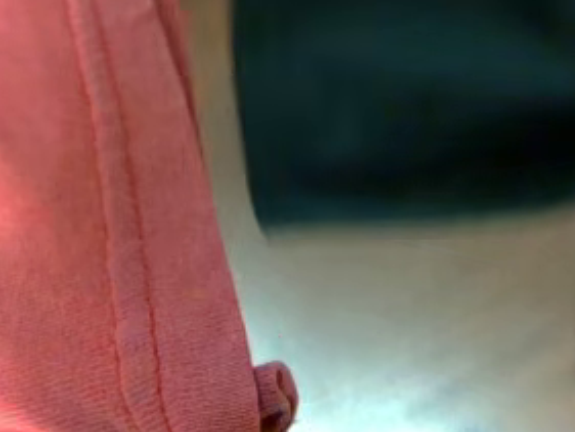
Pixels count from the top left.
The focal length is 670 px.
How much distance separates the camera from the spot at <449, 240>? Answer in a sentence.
From where the picture was taken, the spot at <449, 240> is about 28.0 cm away.
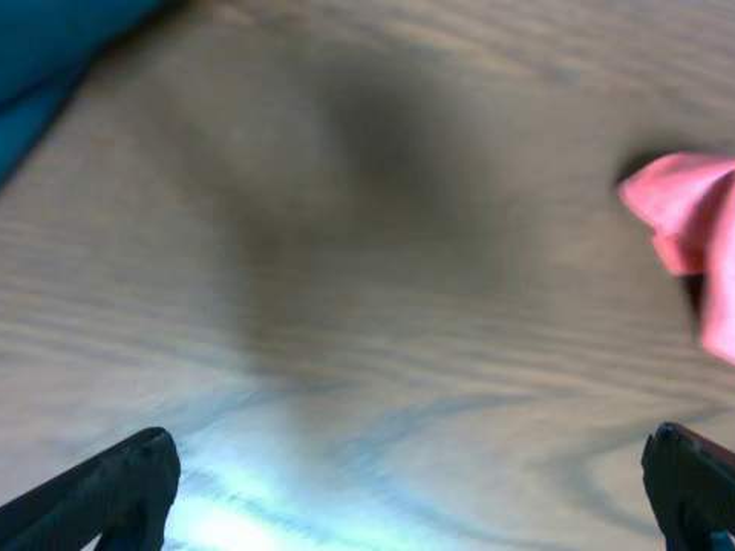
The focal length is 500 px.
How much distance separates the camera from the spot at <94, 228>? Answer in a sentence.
From where the picture was taken, the spot at <94, 228> is about 24.3 cm away.
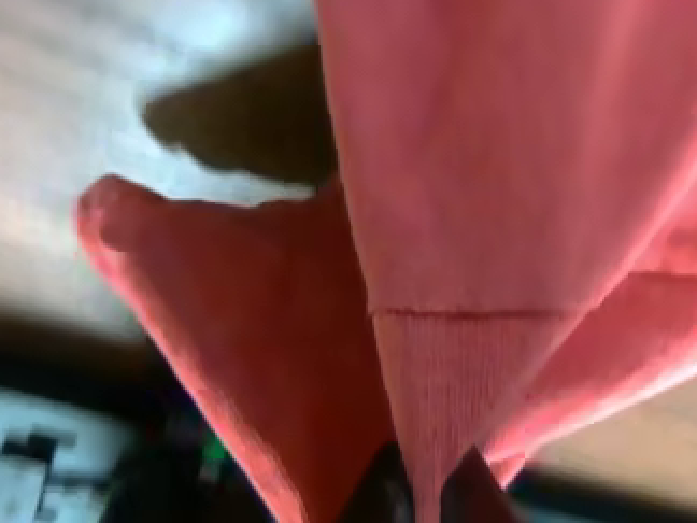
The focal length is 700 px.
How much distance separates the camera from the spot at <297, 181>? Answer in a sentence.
From where the picture was taken, the spot at <297, 181> is about 23.8 cm away.
